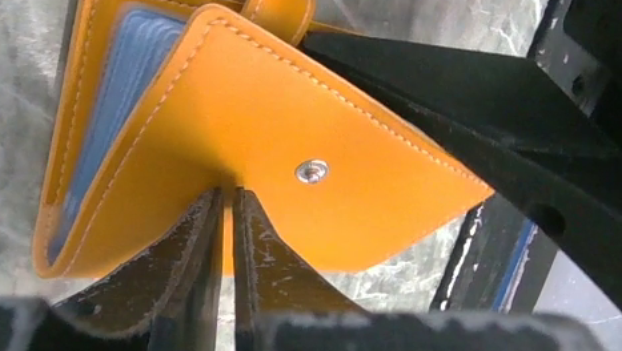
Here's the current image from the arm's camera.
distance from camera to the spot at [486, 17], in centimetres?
24.4 cm or so.
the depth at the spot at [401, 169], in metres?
About 0.161 m.
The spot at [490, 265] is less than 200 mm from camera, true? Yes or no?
no
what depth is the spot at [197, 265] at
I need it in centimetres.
Close to 9.5 cm.
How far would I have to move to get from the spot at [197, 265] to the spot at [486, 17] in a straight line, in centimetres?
19.2 cm or so.
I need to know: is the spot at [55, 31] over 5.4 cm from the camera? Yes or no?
yes
